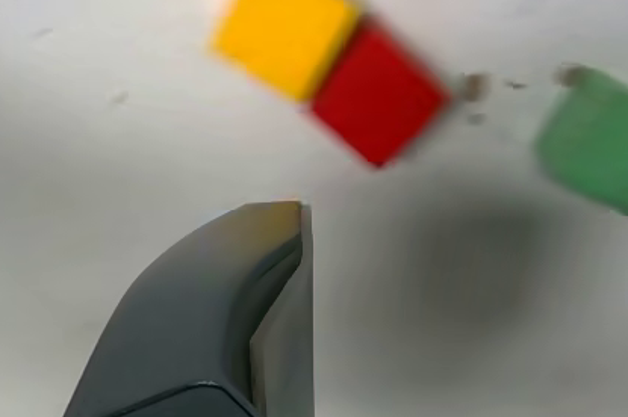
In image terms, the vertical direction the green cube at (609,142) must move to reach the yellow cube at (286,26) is up.
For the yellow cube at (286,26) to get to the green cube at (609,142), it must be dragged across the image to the right.
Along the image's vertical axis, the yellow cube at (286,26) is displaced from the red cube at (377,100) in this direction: up.
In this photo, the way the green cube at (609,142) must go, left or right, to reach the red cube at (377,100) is left.
